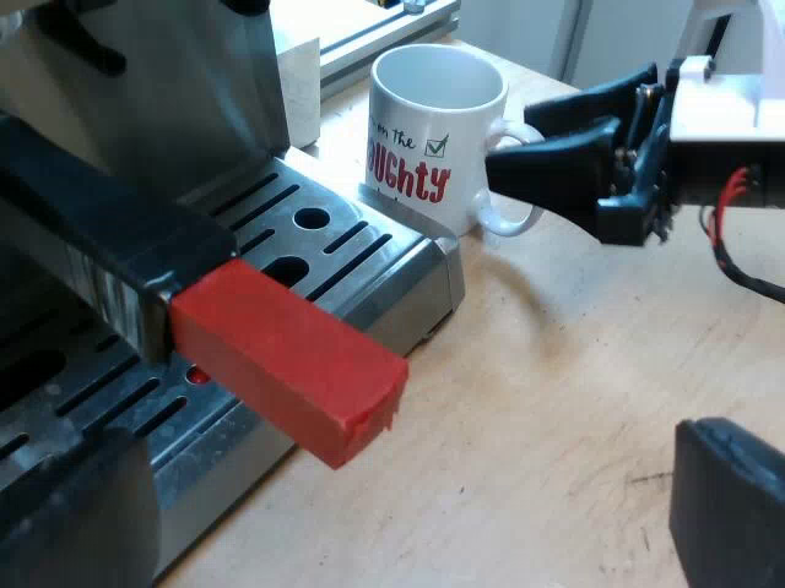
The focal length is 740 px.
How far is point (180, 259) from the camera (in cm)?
15.1
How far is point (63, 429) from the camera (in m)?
0.29
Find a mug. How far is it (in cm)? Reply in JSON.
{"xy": [437, 94], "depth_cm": 47.9}
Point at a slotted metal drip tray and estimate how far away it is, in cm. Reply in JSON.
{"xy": [75, 380], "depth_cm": 30.3}
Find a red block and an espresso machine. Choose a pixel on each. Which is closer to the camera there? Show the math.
Red block: at (309, 373), depth ~ 13.7 cm
Espresso machine: at (153, 92), depth ~ 34.1 cm
Compare the depths: 13.7 < 34.1
Answer: red block
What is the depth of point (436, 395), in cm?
38.6
